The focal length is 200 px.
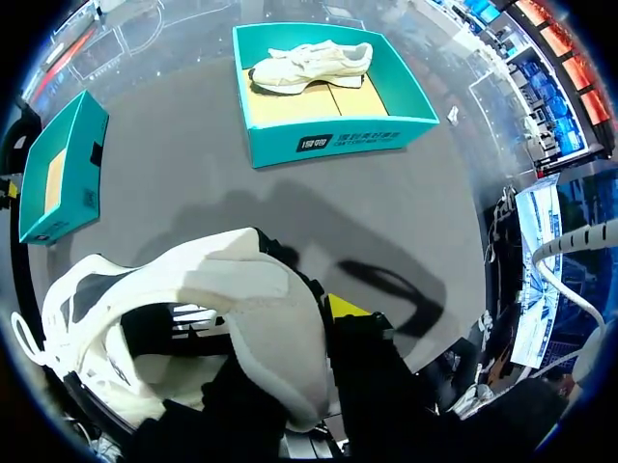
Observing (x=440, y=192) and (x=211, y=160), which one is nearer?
(x=211, y=160)

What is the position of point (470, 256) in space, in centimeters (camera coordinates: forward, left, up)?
(49.5, -49.1, -10.7)

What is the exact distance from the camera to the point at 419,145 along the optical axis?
18.97 inches

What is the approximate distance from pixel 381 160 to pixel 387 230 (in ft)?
0.528

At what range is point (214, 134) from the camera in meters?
0.360

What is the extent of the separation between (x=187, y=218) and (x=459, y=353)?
5.846ft

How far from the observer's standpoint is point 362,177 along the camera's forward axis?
1.393ft

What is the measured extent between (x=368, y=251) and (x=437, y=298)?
261mm

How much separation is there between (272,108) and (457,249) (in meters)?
0.601

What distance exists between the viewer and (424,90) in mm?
537

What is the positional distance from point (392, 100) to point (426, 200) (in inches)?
10.59

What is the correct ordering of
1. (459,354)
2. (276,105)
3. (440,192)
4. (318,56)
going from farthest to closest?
(459,354)
(440,192)
(276,105)
(318,56)

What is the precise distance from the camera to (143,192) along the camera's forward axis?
1.019ft

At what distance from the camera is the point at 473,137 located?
1779 mm

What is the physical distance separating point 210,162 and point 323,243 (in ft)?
0.894

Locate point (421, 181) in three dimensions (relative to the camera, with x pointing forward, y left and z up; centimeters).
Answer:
(46.6, -27.6, 10.2)

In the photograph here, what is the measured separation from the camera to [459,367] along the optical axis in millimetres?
958

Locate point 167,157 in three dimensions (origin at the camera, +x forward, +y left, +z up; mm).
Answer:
(331, 302, 133)

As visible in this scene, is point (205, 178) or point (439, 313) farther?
point (439, 313)

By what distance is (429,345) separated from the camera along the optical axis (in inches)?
16.61

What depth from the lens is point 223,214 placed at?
350 millimetres

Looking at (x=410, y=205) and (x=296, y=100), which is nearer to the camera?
(x=296, y=100)

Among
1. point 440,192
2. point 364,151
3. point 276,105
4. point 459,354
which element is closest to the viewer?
point 276,105
